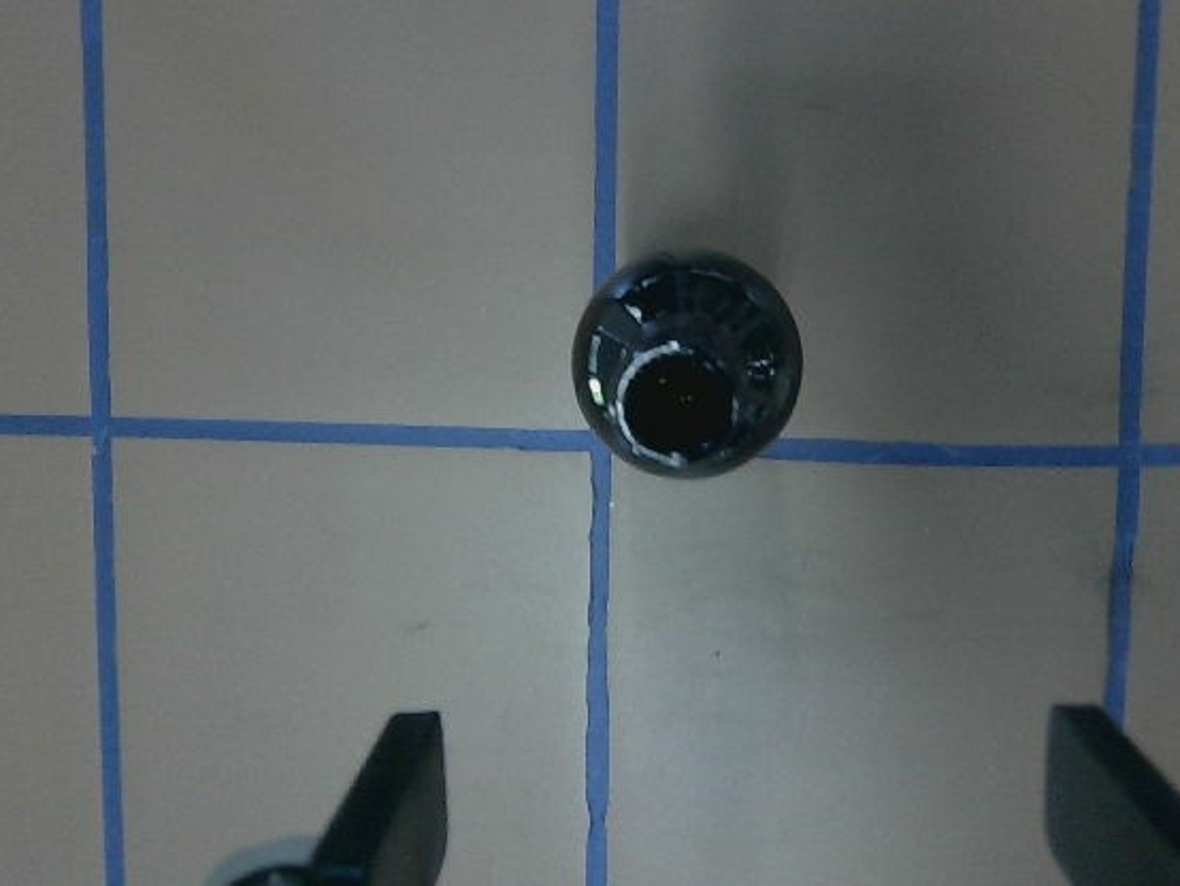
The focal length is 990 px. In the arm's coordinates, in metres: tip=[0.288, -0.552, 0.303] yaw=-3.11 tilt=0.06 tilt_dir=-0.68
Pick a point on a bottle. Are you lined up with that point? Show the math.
Bottle: at (686, 354)
Going straight down, the gripper lands at: (718, 459)
Gap right in the picture ≈ -0.010 m
Gap up in the picture ≈ 0.056 m
Picture right, in the arm's axes = (cos(yaw), sin(yaw)) = (cos(-3.11), sin(-3.11)) = (-1.000, -0.032)
Picture up, in the arm's axes = (-sin(yaw), cos(yaw)) = (0.032, -1.000)
Move = gap right × picture right + gap up × picture up = -0.010 × (-1.000, -0.032) + 0.056 × (0.032, -1.000) = (0.012, -0.056) m
New position = tip + move = (0.288, -0.552) + (0.012, -0.056) = (0.300, -0.608) m
Distance to move = √(0.012² + (-0.056)²) = 0.057 m
Lined up (within 0.02 m)? 0.057 ≥ 0.02, so no
